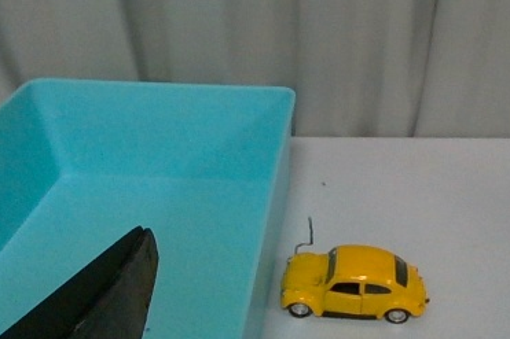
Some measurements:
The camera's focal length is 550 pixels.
fingertip distance (the yellow beetle toy at (x=356, y=283)) (inches) = 12
